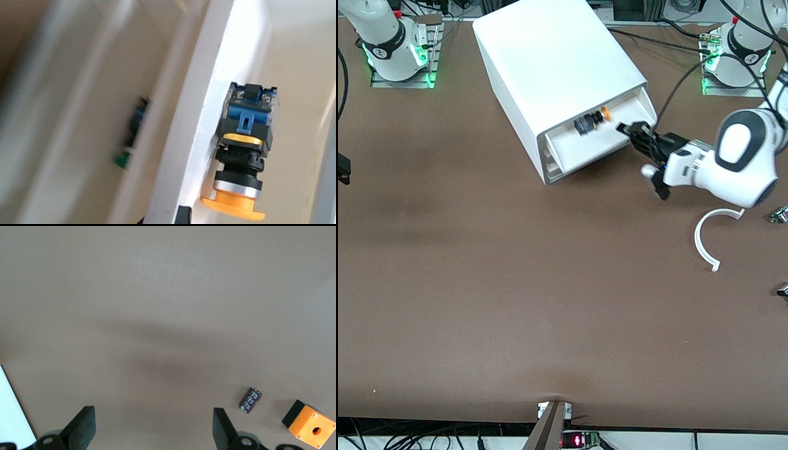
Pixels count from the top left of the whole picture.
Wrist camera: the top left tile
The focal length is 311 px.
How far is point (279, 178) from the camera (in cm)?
24.4
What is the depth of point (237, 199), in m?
0.181
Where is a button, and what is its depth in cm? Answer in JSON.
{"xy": [243, 152], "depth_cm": 18.4}
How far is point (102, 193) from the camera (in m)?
0.309
